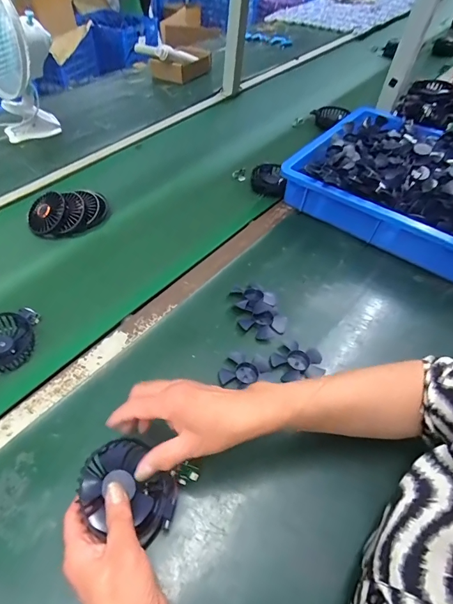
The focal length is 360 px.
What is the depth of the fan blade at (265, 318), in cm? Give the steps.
Opposite edges: (253, 305), (281, 335)
True span ≈ 6.1 cm
Span in the image = sqrt((281 - 253)^2 + (335 - 305)^2) = 41 px
Distance = focal length * true span / span in the image = 360 * 6.1 / 41 = 53.6 cm
